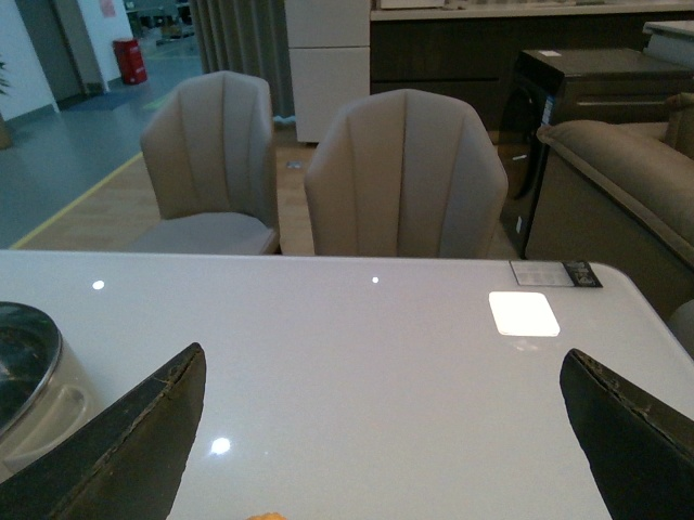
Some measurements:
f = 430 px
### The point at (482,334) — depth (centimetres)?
64.8 cm

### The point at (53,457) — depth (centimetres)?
6.5 cm

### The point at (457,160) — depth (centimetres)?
97.6 cm

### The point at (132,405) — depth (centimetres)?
7.6 cm

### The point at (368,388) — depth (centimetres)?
56.3 cm

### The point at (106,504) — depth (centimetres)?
6.6 cm

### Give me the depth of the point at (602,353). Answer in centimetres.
61.1 cm

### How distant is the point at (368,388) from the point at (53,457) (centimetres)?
52.0 cm

